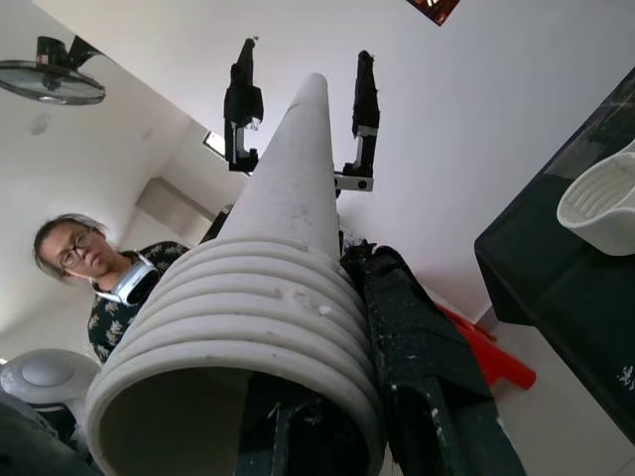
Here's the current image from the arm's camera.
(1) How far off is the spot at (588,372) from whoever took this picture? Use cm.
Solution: The camera is 29.5 cm from the spot at (588,372).
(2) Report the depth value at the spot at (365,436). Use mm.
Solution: Depth: 63 mm.
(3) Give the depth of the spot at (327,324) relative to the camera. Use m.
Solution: Estimated at 0.066 m.
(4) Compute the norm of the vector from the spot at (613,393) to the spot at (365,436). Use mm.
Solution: ~294 mm
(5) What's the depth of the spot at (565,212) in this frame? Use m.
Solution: It's 0.406 m away.
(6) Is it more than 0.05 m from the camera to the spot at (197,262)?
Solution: yes
